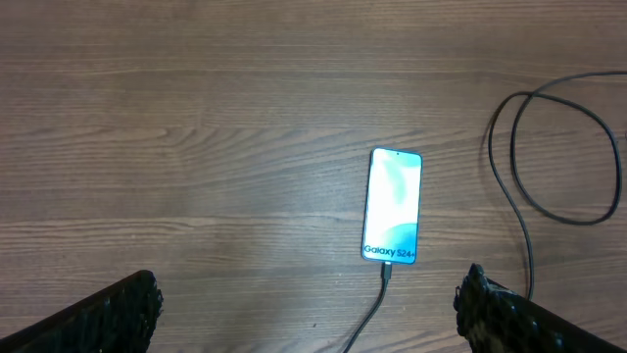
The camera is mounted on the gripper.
the surface at (66,56)–the surface at (528,150) distance: 70.2 centimetres
lens-to-surface at (279,87) distance: 47.1 centimetres
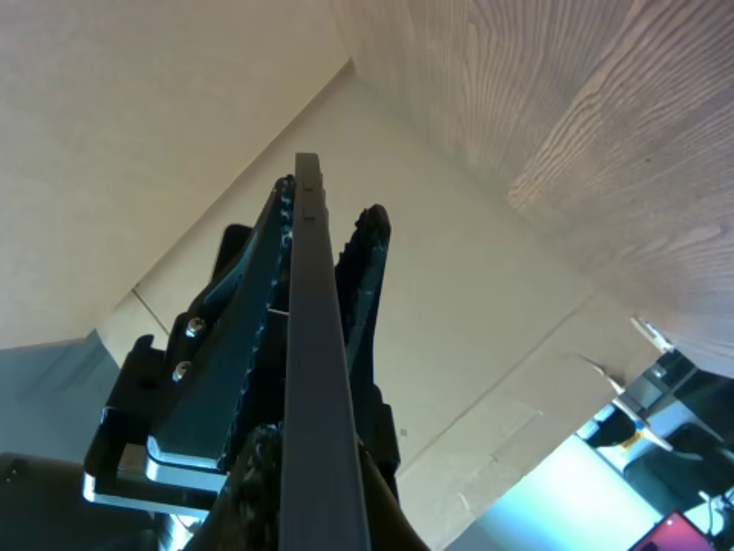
the surface at (603,290)–the surface at (665,473) distance: 291.7 centimetres
lens-to-surface at (603,290) distance: 88.3 centimetres
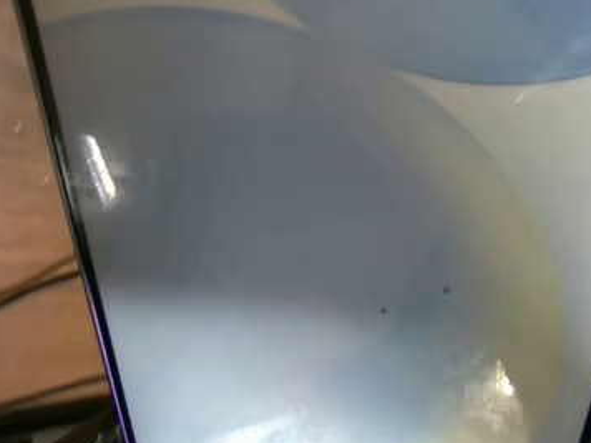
the surface at (50,262)–the surface at (407,189) distance: 22.5 centimetres
lens-to-surface at (88,362) distance: 37.1 centimetres
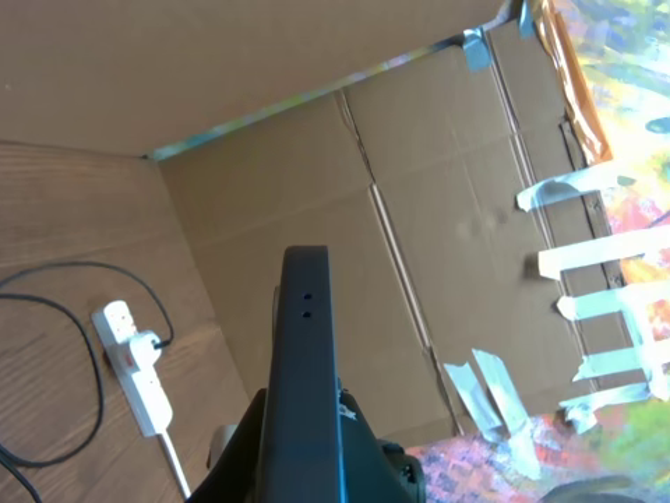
the surface at (570,31)–the surface at (292,242) distance: 69.7 centimetres
lens-to-surface at (53,232) distance: 61.9 centimetres
